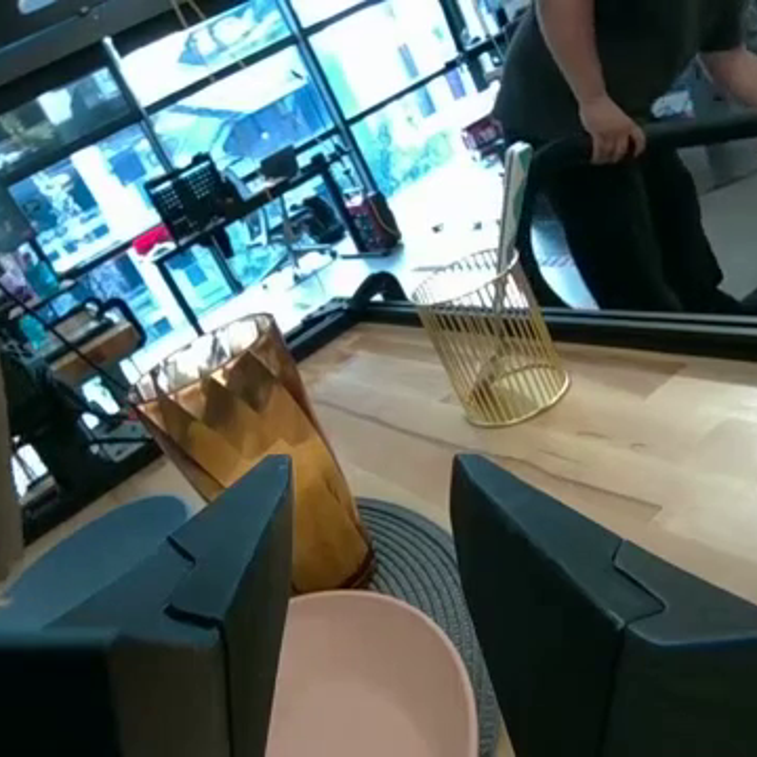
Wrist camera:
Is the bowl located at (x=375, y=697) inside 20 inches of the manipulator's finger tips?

yes

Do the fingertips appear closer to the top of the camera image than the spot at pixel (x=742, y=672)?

yes

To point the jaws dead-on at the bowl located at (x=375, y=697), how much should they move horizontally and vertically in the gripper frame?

right 0.6 inches, then down 7.4 inches

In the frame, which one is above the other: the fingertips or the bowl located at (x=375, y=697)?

the fingertips

